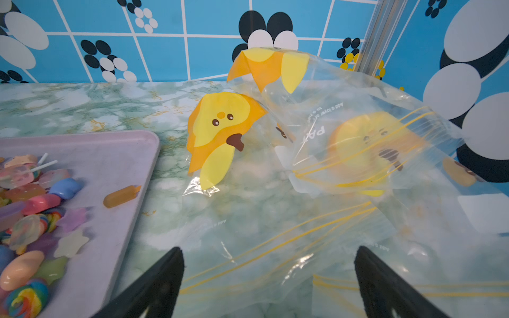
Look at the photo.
Q: Is the lilac tray seen at x=110, y=160 positioned less than 0.5 metres from the arm's fingertips?
a) Yes b) No
A: a
